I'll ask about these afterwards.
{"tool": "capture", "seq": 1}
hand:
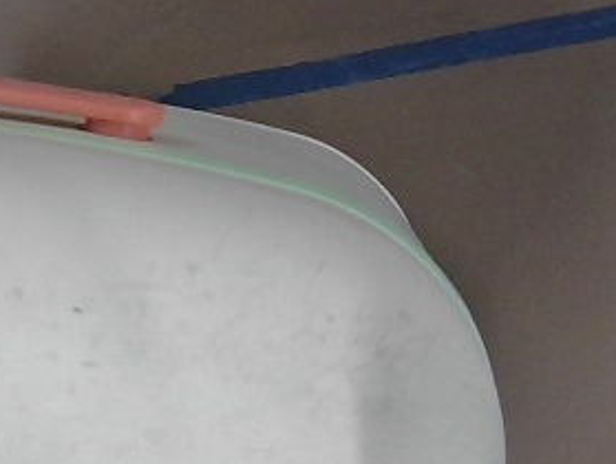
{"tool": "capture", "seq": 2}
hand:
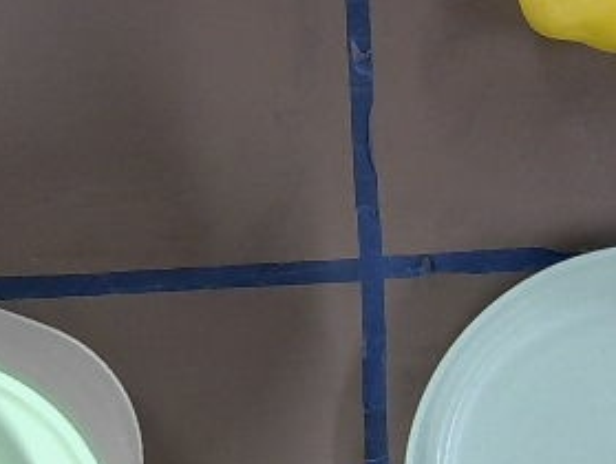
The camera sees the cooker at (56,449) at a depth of 27.5 centimetres.
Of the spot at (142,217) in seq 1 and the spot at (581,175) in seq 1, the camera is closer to the spot at (142,217) in seq 1.
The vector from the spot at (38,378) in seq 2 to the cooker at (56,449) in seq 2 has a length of 3.4 centimetres.
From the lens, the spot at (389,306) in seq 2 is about 45.0 centimetres away.
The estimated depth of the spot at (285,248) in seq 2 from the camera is 44.6 centimetres.
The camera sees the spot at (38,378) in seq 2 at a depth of 30.2 centimetres.
